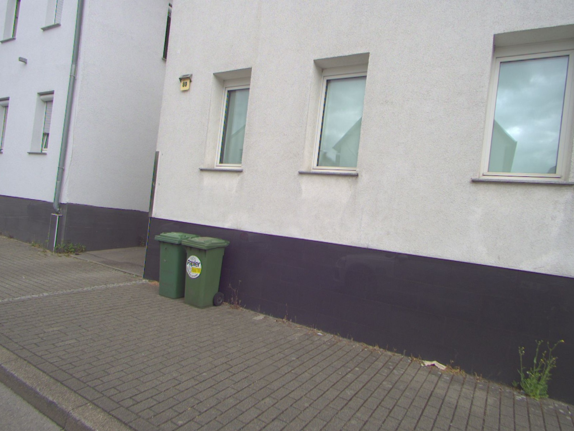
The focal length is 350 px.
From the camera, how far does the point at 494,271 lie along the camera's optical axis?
353 centimetres

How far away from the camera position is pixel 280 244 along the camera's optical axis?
4.83 meters

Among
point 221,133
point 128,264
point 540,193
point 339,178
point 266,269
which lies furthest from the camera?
point 128,264

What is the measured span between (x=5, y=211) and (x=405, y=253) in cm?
1005

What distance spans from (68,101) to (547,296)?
9.09m

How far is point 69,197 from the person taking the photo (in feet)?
25.9

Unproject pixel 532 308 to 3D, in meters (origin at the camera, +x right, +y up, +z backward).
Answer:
(2.36, -0.86, -3.33)

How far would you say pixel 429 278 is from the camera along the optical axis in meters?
3.83

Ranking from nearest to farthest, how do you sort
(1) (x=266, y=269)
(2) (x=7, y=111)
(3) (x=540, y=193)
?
(3) (x=540, y=193)
(1) (x=266, y=269)
(2) (x=7, y=111)

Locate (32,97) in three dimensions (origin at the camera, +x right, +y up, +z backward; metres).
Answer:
(-6.29, 2.79, -8.97)

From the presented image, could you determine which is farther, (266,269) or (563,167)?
(266,269)

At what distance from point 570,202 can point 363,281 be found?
85.5 inches

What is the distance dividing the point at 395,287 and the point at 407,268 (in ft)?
0.83

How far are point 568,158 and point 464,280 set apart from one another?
1.56 metres

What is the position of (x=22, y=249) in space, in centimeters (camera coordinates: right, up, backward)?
(-581, -72, -789)

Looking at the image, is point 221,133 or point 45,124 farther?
point 45,124

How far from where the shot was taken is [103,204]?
8575mm

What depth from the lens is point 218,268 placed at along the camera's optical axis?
504 centimetres

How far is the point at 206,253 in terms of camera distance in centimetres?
481

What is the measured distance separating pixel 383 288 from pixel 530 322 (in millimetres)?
1442

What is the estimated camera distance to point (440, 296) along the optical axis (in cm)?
376

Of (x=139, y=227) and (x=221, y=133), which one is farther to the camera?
(x=139, y=227)

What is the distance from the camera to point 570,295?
3206mm
